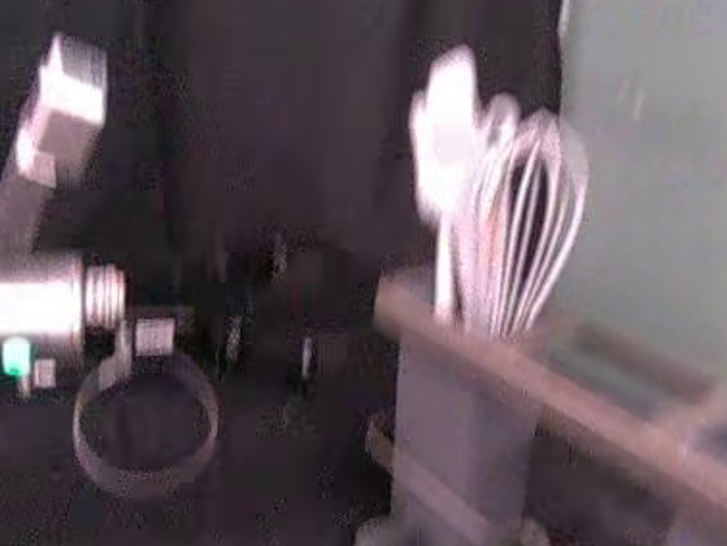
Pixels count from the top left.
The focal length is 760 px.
Between pixel (495, 43) and pixel (587, 441), the lens is nearest to pixel (587, 441).
Comparing pixel (583, 397) and pixel (324, 377), the more distant object is pixel (324, 377).
Of pixel (289, 104) and pixel (306, 529), the one in front from the camera's view is pixel (306, 529).
In this image, the depth of pixel (395, 498) is roughly 38.8 cm.
